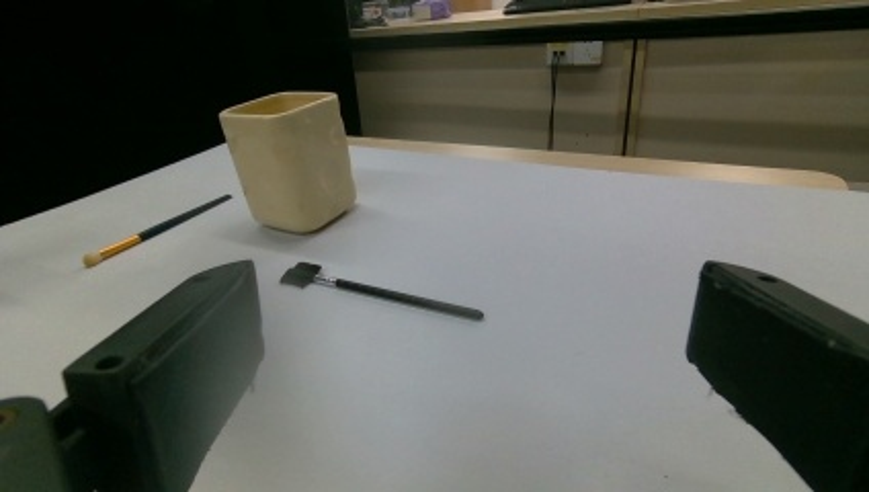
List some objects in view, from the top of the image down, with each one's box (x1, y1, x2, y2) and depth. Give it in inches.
1. white power outlet: [545, 41, 603, 66]; 54.1 in
2. beige square cup: [219, 92, 357, 234]; 14.1 in
3. makeup brush: [82, 195, 232, 269]; 15.5 in
4. makeup brush: [281, 262, 484, 320]; 13.4 in

